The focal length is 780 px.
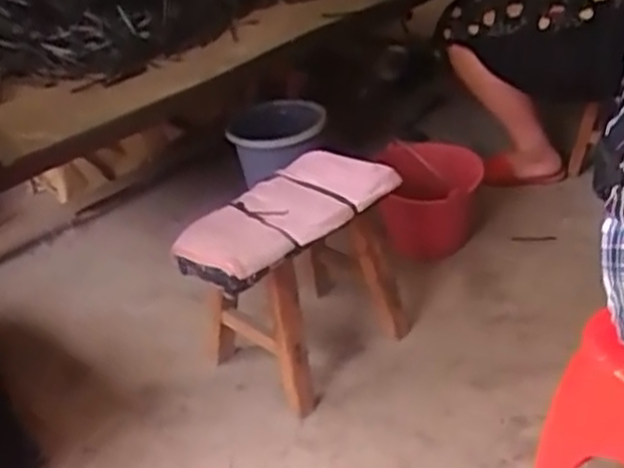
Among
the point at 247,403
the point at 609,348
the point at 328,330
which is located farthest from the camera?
the point at 328,330

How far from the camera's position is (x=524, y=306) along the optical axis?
4.987 ft

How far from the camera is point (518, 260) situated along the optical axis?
5.401 ft

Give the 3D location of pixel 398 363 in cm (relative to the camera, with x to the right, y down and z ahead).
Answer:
(17.1, 25.5, 153.3)

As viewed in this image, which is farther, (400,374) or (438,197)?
(438,197)

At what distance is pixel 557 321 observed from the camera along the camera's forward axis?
4.760 feet

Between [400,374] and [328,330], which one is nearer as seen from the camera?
[400,374]

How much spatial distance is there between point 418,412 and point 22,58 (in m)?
1.120

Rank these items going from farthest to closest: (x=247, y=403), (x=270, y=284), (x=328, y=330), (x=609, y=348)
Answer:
(x=328, y=330), (x=247, y=403), (x=270, y=284), (x=609, y=348)

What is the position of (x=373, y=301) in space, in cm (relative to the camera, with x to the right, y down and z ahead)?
(12.7, 14.0, 160.5)

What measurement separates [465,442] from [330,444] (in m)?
0.240

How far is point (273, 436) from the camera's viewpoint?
143.0 cm

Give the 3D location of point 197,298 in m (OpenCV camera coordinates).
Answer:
(-0.263, 0.149, 1.779)

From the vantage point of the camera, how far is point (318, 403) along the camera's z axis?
147.3 cm

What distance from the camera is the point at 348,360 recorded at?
5.117 ft

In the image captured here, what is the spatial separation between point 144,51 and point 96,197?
743mm

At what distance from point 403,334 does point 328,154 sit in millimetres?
410

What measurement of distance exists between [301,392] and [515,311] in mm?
451

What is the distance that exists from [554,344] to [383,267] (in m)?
0.359

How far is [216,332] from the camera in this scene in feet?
5.559

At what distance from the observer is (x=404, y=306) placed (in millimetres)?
1604

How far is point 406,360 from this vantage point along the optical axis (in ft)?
5.068

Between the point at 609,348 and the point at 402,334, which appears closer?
the point at 609,348
